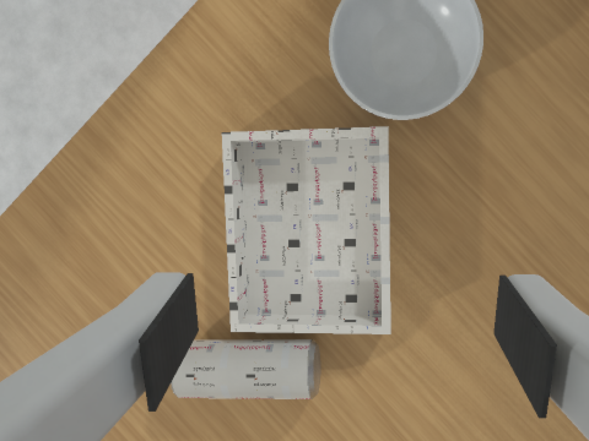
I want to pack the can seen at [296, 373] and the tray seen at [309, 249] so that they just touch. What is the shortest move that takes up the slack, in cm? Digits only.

1.2

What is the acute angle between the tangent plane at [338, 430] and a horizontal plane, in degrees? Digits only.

0

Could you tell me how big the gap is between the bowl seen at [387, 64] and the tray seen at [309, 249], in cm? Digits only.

0.6

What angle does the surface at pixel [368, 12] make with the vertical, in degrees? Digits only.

51

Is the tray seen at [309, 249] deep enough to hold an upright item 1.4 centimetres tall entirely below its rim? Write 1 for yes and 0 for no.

1

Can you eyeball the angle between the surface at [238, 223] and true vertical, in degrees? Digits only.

4

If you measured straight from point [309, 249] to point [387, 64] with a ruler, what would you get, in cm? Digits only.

18.3

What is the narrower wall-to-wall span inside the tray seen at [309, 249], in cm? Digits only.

12.9

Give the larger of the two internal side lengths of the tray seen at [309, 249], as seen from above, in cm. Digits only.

16.5

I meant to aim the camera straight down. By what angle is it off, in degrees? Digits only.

12

